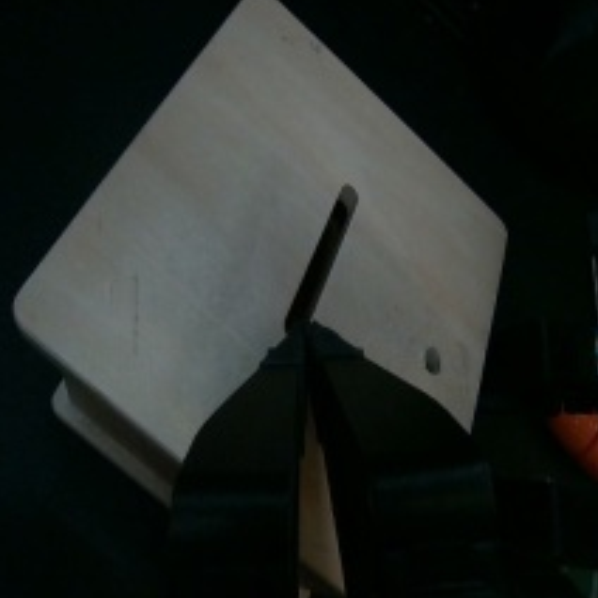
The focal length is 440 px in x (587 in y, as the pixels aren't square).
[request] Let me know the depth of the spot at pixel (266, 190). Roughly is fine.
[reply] 0.16 meters
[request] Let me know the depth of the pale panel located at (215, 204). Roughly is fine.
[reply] 0.15 meters
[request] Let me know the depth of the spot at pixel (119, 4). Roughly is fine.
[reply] 0.28 meters
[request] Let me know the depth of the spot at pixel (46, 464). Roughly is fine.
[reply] 0.20 meters
